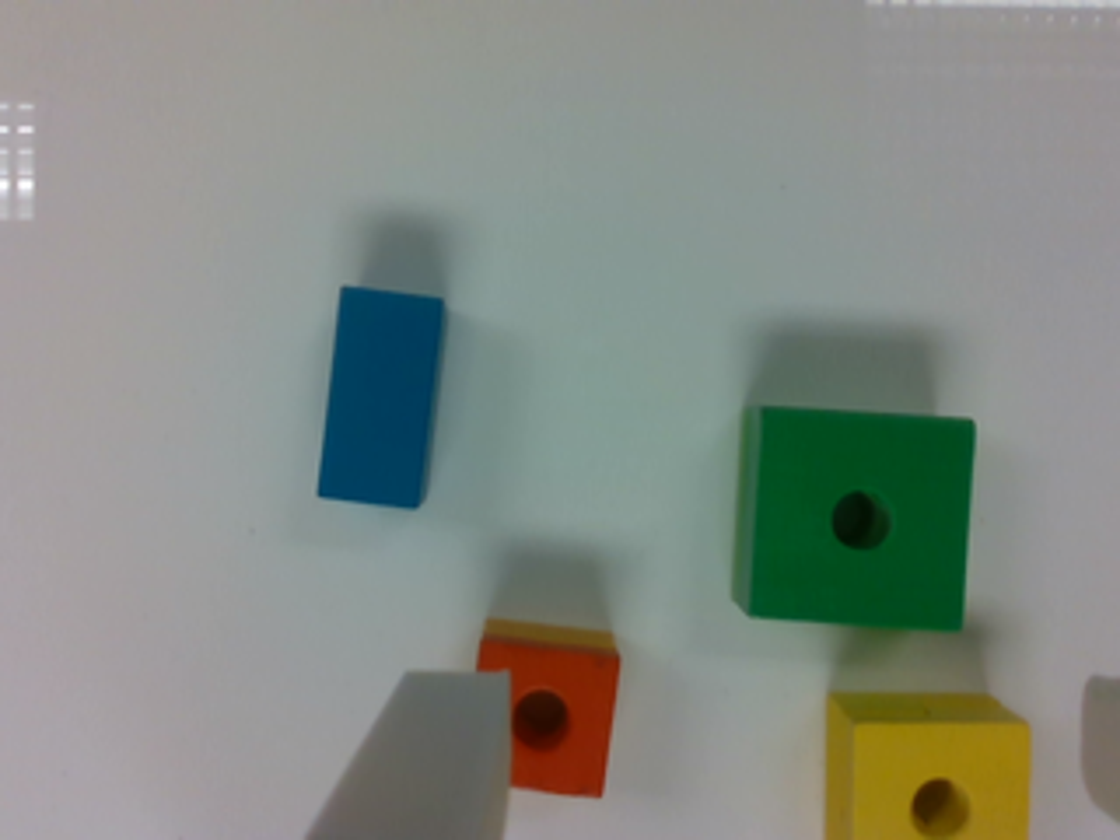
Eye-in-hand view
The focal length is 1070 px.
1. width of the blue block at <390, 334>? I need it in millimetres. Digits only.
29
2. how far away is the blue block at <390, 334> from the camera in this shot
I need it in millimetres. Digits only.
295
